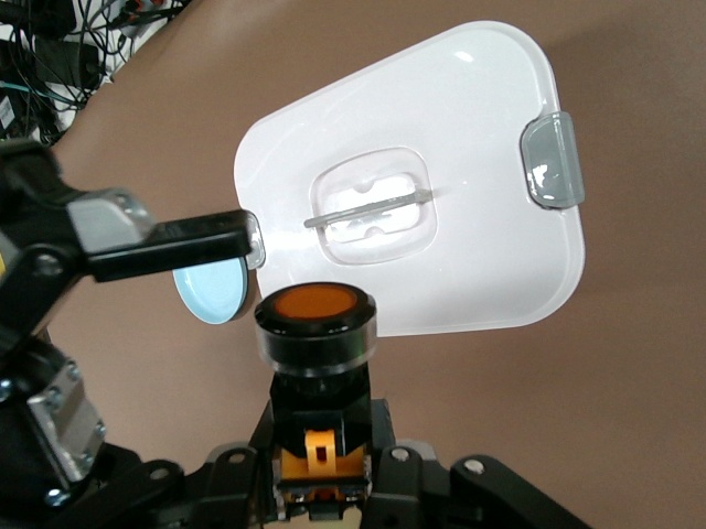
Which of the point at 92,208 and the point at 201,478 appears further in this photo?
the point at 92,208

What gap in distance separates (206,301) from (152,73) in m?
0.411

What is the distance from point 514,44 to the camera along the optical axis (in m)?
0.301

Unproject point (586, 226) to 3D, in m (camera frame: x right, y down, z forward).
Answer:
(0.235, -0.041, 0.431)

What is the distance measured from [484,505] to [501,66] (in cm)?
30.0

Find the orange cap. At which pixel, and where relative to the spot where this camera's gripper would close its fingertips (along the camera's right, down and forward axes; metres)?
(314,306), offset (-0.001, -0.048, -0.038)

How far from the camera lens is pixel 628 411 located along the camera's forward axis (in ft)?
1.446

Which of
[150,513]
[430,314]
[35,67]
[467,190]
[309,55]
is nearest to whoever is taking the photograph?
[150,513]

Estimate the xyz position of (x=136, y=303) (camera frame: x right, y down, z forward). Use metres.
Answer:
(-0.453, 0.077, 0.877)

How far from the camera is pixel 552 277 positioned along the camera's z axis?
0.318 m

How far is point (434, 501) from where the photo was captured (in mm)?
105

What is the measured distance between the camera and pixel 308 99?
0.398 metres

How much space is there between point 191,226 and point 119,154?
784mm

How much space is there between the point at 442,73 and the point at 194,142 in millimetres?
518

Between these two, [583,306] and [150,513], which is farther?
[583,306]

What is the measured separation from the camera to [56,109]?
92.0 centimetres

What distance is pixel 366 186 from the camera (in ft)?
1.264

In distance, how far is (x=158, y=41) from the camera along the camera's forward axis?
2.359ft
